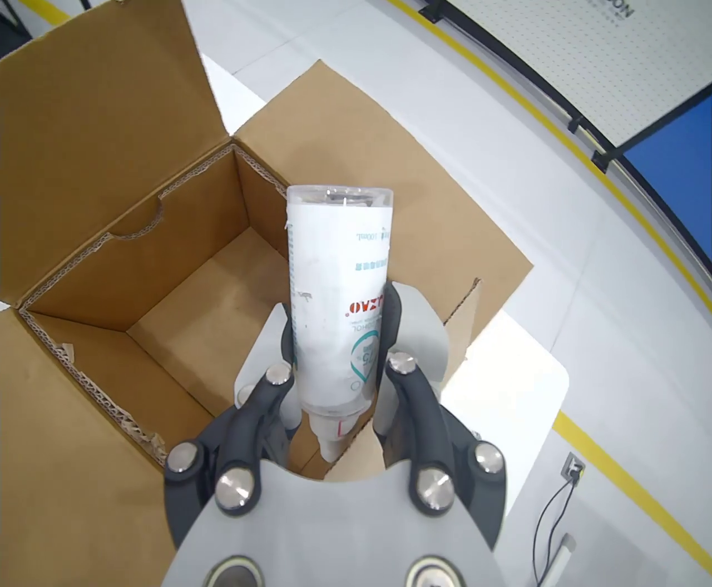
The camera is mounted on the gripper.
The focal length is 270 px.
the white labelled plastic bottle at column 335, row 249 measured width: 36 mm.
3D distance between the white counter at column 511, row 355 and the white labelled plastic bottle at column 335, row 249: 467 mm.
